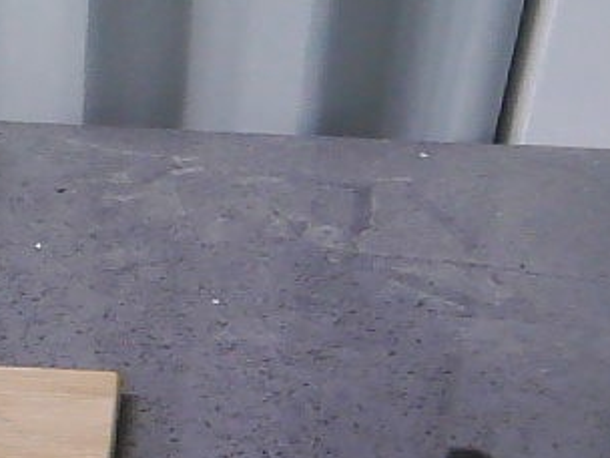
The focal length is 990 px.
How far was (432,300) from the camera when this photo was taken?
1.874ft

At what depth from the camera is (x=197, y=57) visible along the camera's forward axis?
0.76 metres

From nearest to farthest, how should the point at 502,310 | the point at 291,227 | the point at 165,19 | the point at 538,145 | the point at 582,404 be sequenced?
the point at 582,404 → the point at 502,310 → the point at 291,227 → the point at 165,19 → the point at 538,145

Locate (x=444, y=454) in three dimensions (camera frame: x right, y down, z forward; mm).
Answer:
(62, 102, 450)

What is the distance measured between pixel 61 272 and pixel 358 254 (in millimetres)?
181

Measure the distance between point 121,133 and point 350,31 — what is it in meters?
0.19

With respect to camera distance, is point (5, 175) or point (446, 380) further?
point (5, 175)

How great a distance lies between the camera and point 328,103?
0.78m

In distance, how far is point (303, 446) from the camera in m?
0.44

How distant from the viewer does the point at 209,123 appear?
780 mm

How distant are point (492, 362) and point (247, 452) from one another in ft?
0.50

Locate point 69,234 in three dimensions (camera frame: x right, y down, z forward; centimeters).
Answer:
(-14.4, 0.3, 59.3)

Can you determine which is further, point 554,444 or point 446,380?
point 446,380

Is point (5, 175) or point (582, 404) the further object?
point (5, 175)

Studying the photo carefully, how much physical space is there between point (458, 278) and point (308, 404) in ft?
0.53

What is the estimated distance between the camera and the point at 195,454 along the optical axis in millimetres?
429

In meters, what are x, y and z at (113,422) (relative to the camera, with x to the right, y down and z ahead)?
(-0.082, 0.084, 0.418)

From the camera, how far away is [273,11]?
74.3 cm

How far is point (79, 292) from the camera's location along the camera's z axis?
537 mm

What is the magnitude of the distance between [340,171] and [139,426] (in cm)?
32.2

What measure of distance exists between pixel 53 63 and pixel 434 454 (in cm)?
45.3

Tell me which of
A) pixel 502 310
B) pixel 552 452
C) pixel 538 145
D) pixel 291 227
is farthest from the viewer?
pixel 538 145

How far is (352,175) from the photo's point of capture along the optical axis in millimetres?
712
